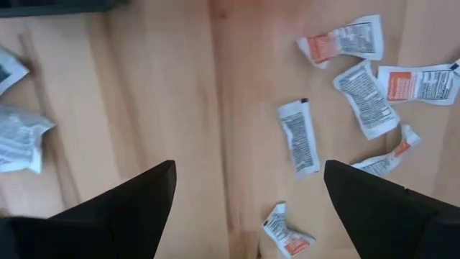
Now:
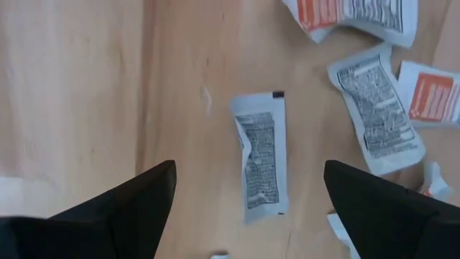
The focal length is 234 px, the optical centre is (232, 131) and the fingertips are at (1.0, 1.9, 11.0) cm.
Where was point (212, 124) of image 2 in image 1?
[266, 125]
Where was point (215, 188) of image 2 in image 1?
[274, 163]
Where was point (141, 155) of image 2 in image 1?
[224, 152]
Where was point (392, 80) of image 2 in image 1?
[373, 80]
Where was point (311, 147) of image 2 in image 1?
[329, 128]
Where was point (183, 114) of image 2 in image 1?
[248, 122]
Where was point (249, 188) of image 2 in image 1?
[295, 160]
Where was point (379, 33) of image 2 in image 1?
[361, 55]
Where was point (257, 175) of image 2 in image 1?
[299, 151]
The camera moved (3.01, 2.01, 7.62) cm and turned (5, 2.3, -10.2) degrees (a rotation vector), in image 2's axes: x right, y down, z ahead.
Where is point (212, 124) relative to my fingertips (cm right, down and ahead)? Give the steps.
Match in image 1: (266, 125)
Lens distortion: small
With the camera's turn undone = (266, 125) rotated by (-5, -2.3, 10.2) degrees = (255, 151)
Disparity in x = 255 − 212 = 43 px
Pixels from centre = 255 − 232 = 23 px
Depth = (focal length × move right − pixels from centre × move ahead) ÷ disparity = (234 × 3.01 − 23 × 7.62) ÷ 43 = (704.34 − 175.26) ÷ 43 = 529.08 ÷ 43 = 12.3 cm
Right of the camera = (x − centre x) × depth ÷ focal length = (212 − 232) × 12.3 ÷ 234 = -1.1 cm
Down from the camera = (y − centre y) × depth ÷ focal length = (124 − 131) × 12.3 ÷ 234 = -0.4 cm
From the fingertips = (right, down, depth) − fingertips = (-1.1, -0.4, 12.3) − (1.0, 1.9, 11.0) = (-2.1, -2.3, 1.3) cm
If I closed now, would that point be between the fingertips? no
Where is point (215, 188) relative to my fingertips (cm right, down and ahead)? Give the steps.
Match in image 1: (274, 163)
Lens distortion: small
With the camera's turn undone = (274, 163) rotated by (-5, -2.3, 10.2) degrees = (257, 190)
Disparity in x = 257 − 215 = 42 px
Pixels from centre = 257 − 232 = 25 px
Depth = (focal length × move right − pixels from centre × move ahead) ÷ disparity = (234 × 3.01 − 25 × 7.62) ÷ 42 = (704.34 − 190.5) ÷ 42 = 513.84 ÷ 42 = 12.2 cm
Right of the camera = (x − centre x) × depth ÷ focal length = (215 − 232) × 12.2 ÷ 234 = -0.9 cm
Down from the camera = (y − centre y) × depth ÷ focal length = (188 − 131) × 12.2 ÷ 234 = 3.0 cm
From the fingertips = (right, down, depth) − fingertips = (-0.9, 3.0, 12.2) − (1.0, 1.9, 11.0) = (-1.9, 1.1, 1.2) cm
If I closed now, would that point be between the fingertips? maybe
